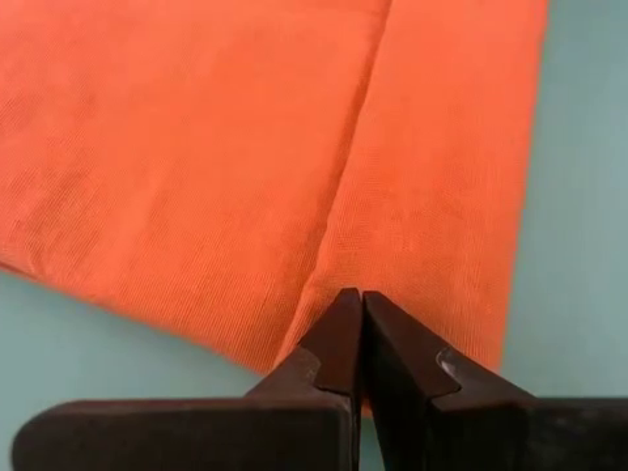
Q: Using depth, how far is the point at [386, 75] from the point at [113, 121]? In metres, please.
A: 0.100 m
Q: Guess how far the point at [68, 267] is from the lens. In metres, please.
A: 0.135 m
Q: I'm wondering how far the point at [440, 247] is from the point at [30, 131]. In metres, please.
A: 0.151 m
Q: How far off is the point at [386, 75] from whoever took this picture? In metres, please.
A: 0.149 m
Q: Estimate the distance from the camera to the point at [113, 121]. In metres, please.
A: 0.156 m
